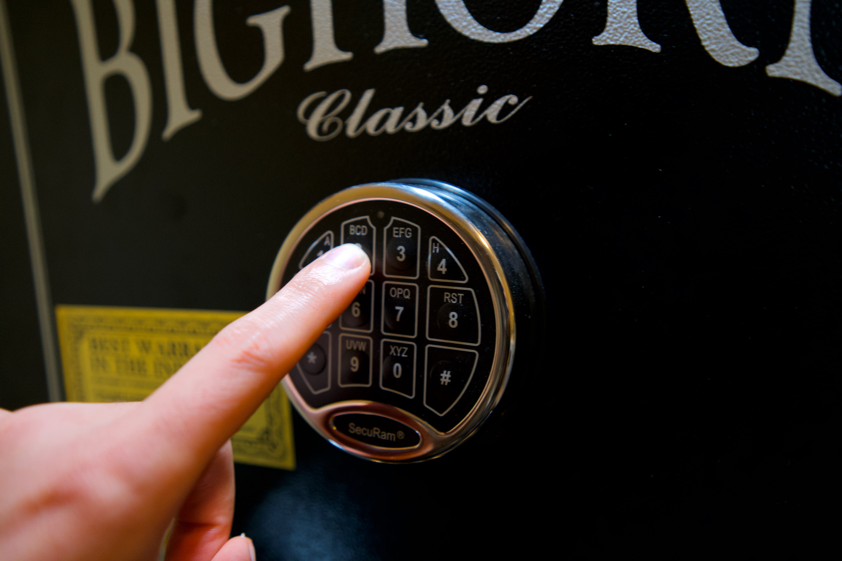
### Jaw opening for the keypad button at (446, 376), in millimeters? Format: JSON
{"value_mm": 13}

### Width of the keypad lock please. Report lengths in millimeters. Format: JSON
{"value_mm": 81}

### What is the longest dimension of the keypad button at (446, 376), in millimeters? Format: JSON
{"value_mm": 19}

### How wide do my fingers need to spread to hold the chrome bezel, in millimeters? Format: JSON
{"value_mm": 78}

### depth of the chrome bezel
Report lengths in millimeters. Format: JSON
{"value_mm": 151}

